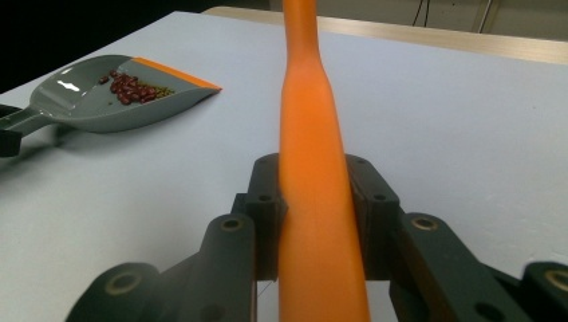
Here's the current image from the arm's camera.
Depth estimate for the surface at column 256, row 227, please. Measure in millimeters. Answer in JSON.
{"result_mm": 78}

Let me know the depth of the surface at column 27, row 94. Measure in millimeters. Answer in JSON.
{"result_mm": 378}

Camera distance of the surface at column 74, row 120, in millimeters? Answer in JSON.
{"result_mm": 262}

Give me the direct distance from the surface at column 411, row 47 to the surface at column 256, row 227. Measure in millimeters. Answer in JSON.
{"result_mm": 338}

Checking: how far is the surface at column 169, row 289 from my camera right now, in millimeters? Answer in JSON.
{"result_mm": 61}

Tell me the distance from the viewpoint to the surface at column 411, row 47. Measure in millimeters. Answer in JSON.
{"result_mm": 338}

Find the depth of the surface at column 176, row 187. Measure in millimeters. Answer in JSON.
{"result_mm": 228}

Under 300 millimetres from the camera, the surface at column 515, row 259? Answer in JSON.
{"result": true}

